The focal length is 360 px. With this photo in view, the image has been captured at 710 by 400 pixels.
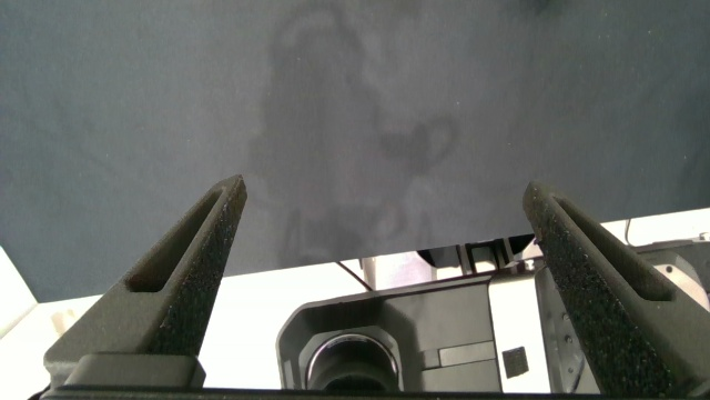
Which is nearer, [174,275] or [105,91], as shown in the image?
[174,275]

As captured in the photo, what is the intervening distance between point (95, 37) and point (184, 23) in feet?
0.185

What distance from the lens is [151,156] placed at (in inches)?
10.19

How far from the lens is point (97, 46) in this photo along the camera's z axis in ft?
0.747

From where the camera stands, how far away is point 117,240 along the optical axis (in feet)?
0.926

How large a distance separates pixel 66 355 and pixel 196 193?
22.5cm

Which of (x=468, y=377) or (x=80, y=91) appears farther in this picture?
(x=468, y=377)

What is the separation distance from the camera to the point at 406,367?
0.377 m

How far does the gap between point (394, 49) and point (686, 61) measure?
8.68 inches

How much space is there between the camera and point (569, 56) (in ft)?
0.844

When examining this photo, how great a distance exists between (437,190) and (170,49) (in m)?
0.215

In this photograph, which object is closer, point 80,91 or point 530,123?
point 80,91

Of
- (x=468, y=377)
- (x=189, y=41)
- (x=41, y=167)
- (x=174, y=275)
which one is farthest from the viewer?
(x=468, y=377)

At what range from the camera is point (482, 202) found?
29.9 centimetres

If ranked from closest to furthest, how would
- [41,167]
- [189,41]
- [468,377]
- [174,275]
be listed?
[174,275] < [189,41] < [41,167] < [468,377]

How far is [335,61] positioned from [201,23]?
8.8cm

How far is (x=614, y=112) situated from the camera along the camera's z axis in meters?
0.278

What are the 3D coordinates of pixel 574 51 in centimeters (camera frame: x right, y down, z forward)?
(15.7, -10.6, 25.6)

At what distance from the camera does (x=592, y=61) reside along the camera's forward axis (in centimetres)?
26.0

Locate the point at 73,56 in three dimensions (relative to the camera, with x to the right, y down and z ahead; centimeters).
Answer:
(-18.0, -9.2, 22.9)

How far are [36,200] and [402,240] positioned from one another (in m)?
0.282

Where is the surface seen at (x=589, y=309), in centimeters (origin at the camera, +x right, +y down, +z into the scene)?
(5.8, 2.7, 8.8)

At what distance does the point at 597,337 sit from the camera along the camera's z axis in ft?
0.280
